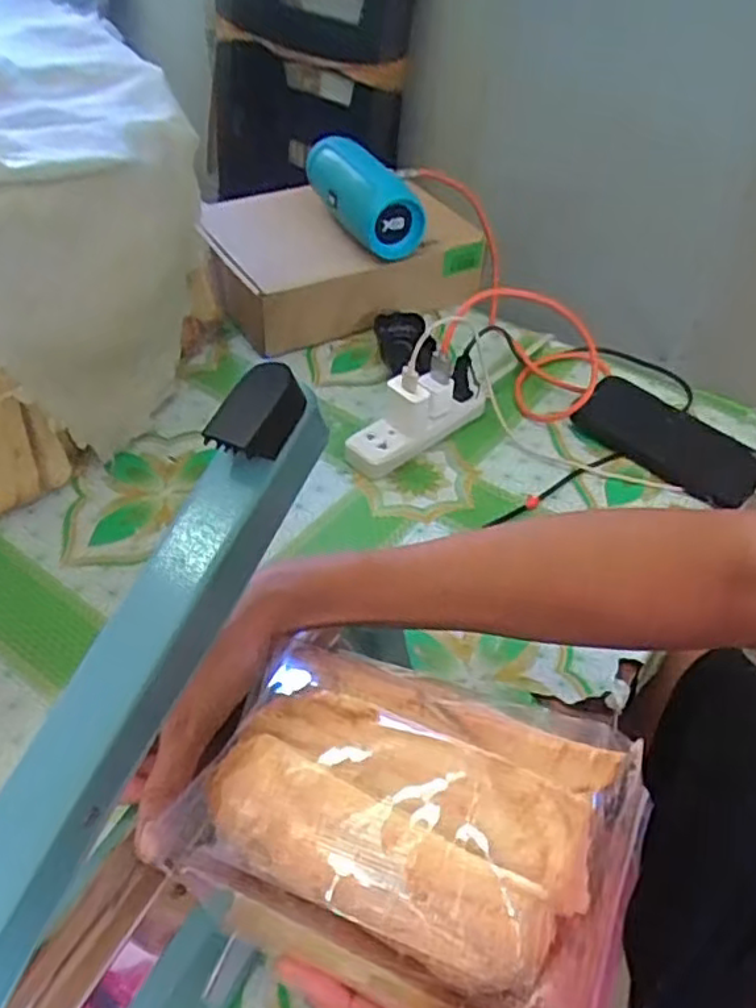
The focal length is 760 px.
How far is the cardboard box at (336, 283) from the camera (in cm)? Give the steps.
Endpoints: (218, 296), (478, 228)
Actual size ≈ 27.6 cm
Size in the image = √((478 - 218)² + (296 - 228)²) = 269 px
Distance = focal length × actual size / size in the image = 760 × 27.6 / 269 = 78.0 cm
